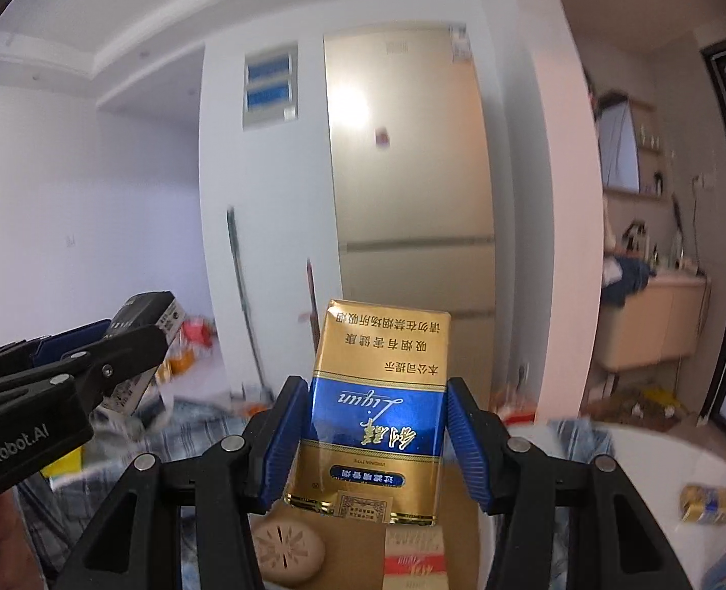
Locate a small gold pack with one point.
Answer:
[707, 505]

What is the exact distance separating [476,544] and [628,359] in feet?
4.454

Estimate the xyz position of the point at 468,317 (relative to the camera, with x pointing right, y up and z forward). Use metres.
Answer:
(0.357, -0.076, 1.020)

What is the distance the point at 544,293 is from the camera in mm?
1107

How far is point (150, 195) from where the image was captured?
2487 mm

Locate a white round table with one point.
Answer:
(679,467)

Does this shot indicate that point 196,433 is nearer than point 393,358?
No

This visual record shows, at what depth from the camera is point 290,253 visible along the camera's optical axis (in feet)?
5.253

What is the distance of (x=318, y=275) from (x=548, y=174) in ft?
3.873

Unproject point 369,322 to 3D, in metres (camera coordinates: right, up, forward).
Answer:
(0.003, -0.011, 0.127)

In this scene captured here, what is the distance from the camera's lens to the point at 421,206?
96.6 centimetres

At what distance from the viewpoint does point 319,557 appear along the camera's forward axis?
8.56 inches

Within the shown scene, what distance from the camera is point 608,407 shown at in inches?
53.10

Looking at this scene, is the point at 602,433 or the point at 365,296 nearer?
the point at 602,433

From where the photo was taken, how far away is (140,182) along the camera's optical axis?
2340 mm

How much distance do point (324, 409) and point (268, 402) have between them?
6.205ft

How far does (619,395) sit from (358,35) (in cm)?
233.8

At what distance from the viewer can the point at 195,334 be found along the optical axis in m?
2.665

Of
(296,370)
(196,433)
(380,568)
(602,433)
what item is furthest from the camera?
(296,370)
